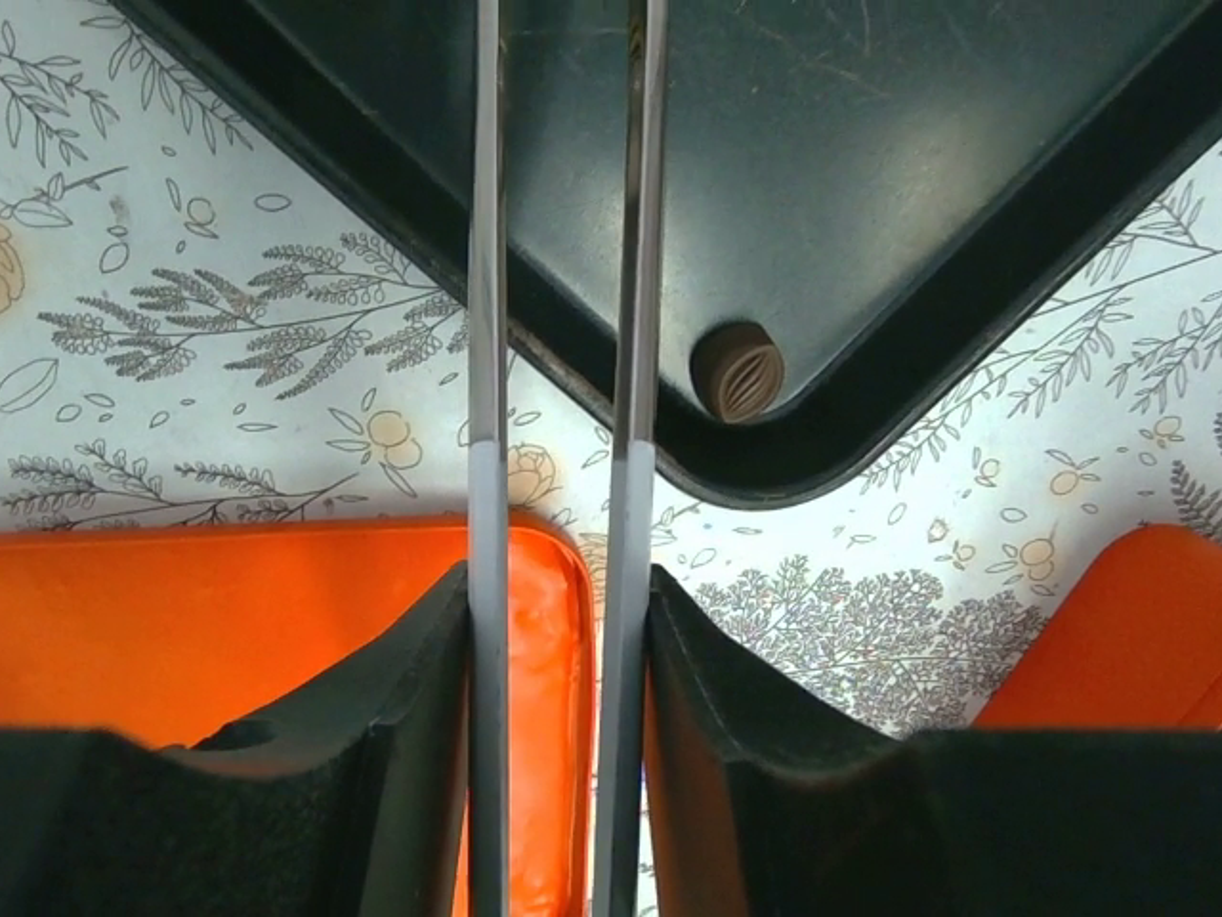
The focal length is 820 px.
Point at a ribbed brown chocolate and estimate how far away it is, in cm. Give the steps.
Pixel: (734, 354)
Edges: (705, 337), (771, 403)
Apparent size = √((771 - 705)² + (403 - 337)²) = 93 px
True size ≈ 2.4 cm
Distance from the camera = focal length × true size / apparent size = 820 × 2.4 / 93 = 21.2 cm
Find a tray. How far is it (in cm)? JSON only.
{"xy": [925, 144], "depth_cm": 20.2}
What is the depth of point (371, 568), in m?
0.228
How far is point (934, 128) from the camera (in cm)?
20.0
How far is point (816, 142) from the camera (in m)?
0.198
